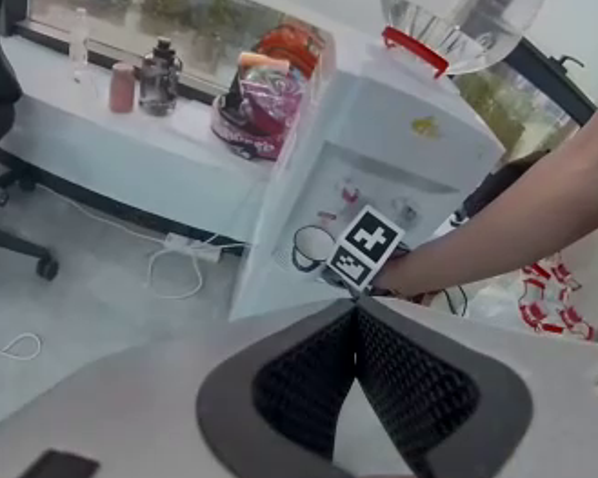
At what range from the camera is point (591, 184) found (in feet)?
0.546

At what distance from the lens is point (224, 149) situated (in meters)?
0.784

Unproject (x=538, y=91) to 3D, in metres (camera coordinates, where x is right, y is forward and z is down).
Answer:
(1.023, 0.774, -0.576)

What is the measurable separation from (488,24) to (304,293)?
2.078 feet

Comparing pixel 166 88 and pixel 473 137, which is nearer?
pixel 473 137

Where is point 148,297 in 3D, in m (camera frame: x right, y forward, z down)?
(-0.477, 0.881, 0.200)

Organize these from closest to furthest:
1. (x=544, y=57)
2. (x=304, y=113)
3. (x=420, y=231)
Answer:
1. (x=304, y=113)
2. (x=420, y=231)
3. (x=544, y=57)

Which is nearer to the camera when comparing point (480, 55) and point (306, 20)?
point (480, 55)

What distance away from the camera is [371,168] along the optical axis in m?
0.401

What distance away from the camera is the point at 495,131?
3.208 ft

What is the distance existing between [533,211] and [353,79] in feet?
0.812

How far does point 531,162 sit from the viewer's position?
0.769 metres

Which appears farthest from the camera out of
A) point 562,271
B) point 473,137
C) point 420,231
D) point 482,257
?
point 562,271

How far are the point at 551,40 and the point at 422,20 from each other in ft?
2.932

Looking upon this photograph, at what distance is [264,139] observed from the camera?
0.730 metres

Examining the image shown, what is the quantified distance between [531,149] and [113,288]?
183.9cm

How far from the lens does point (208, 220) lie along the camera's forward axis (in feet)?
3.021

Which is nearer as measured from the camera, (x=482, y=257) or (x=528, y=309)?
(x=482, y=257)

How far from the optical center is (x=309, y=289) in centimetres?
65.3

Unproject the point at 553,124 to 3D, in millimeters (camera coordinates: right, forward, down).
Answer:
(1204, 878, -474)

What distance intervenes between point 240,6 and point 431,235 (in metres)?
0.911

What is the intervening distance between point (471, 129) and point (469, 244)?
0.545 ft

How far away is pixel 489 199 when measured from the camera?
36.45 inches
